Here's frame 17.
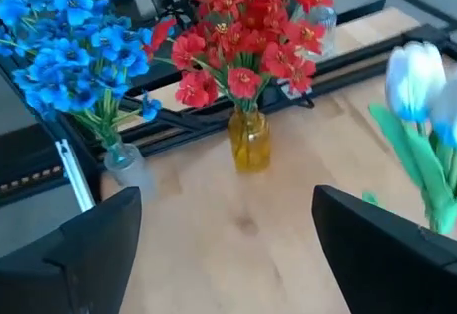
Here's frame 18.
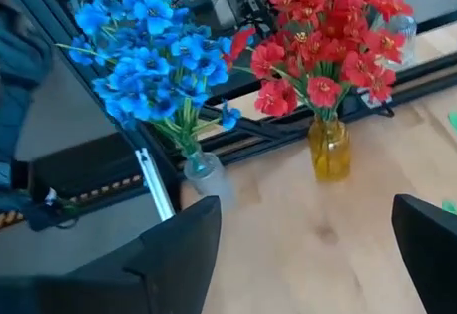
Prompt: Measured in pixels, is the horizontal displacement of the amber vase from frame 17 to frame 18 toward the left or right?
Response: right

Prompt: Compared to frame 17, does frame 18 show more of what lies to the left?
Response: yes

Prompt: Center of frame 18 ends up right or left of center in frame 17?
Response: left

